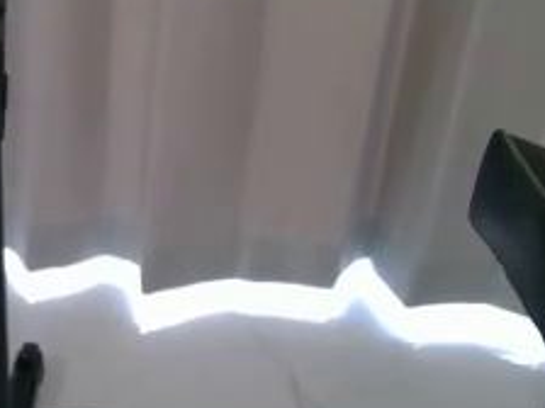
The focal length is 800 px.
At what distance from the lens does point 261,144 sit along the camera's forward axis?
1.17m

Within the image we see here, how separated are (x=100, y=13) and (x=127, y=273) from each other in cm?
40.5

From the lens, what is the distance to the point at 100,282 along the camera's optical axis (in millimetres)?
1221

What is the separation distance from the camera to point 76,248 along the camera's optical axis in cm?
122.7

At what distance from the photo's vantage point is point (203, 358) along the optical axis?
113.5 cm

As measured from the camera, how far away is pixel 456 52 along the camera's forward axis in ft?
3.66

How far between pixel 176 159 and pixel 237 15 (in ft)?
0.74

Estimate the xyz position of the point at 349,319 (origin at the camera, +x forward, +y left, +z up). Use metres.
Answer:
(1.261, -0.110, -0.176)

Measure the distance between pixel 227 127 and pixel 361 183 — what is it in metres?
0.22

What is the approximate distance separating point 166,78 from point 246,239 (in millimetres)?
295

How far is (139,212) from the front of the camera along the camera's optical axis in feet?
3.90

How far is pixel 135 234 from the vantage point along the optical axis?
120.9cm

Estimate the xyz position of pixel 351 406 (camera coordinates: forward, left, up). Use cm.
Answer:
(111.6, -10.1, -27.3)

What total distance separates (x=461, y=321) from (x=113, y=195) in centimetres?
56.6

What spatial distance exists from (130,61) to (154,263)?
1.021 feet

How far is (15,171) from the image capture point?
3.764ft

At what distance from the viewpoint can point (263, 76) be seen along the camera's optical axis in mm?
1124

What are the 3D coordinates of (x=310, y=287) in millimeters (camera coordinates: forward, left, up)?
(1284, -54, -131)
